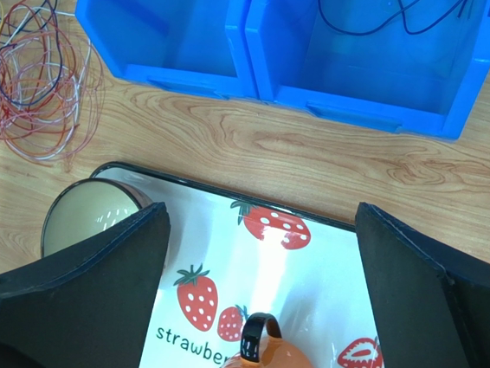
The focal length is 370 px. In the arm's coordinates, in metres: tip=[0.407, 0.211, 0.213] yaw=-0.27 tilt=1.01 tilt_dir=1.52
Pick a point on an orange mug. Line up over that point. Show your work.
Orange mug: pixel (268, 358)
Going straight down, the gripper lands at: (336, 205)
Error right in the picture ≈ -0.050 m
Error up in the picture ≈ -0.121 m
Picture right, in the arm's axes = (cos(yaw), sin(yaw)) = (cos(-0.27), sin(-0.27)) = (0.964, -0.267)
Picture up, in the arm's axes = (-sin(yaw), cos(yaw)) = (0.267, 0.964)
Move = error right * picture right + error up * picture up = -0.050 * (0.964, -0.267) + (-0.121) * (0.267, 0.964) = (-0.081, -0.103) m
Goal = tip + move = (0.407, 0.211) + (-0.081, -0.103) = (0.326, 0.108) m
Length of the move = sqrt((-0.081)^2 + (-0.103)^2) = 0.131 m
Lined up to begin with (within 0.02 m)? 0.131 >= 0.02, so no
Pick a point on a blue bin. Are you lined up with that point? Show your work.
Blue bin: pixel (161, 9)
Going straight down, the gripper lands at: (336, 205)
Error right in the picture ≈ -0.170 m
Error up in the picture ≈ 0.202 m
Picture right, in the arm's axes = (cos(yaw), sin(yaw)) = (cos(-0.27), sin(-0.27)) = (0.964, -0.267)
Picture up, in the arm's axes = (-sin(yaw), cos(yaw)) = (0.267, 0.964)
Move = error right * picture right + error up * picture up = -0.170 * (0.964, -0.267) + 0.202 * (0.267, 0.964) = (-0.110, 0.240) m
Goal = tip + move = (0.407, 0.211) + (-0.110, 0.240) = (0.297, 0.451) m
Length of the move = sqrt((-0.110)^2 + 0.240^2) = 0.264 m
Lined up (within 0.02 m)? 0.264 >= 0.02, so no
